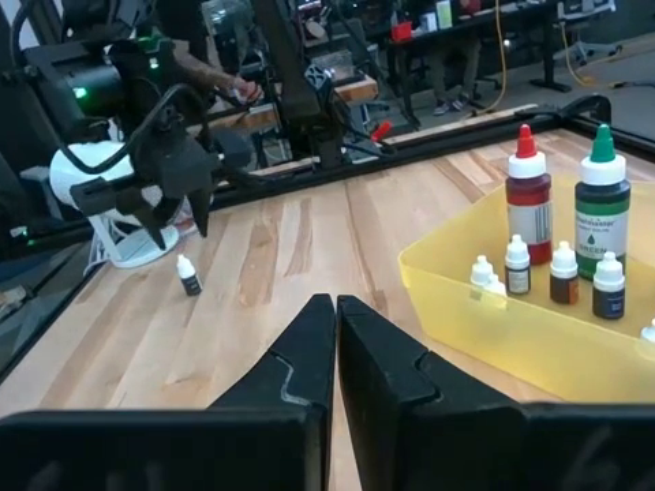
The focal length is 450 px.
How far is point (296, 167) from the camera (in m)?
0.807
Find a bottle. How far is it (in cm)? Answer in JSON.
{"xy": [188, 276], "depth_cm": 49.3}
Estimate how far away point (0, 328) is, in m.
2.405
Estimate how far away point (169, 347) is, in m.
0.422
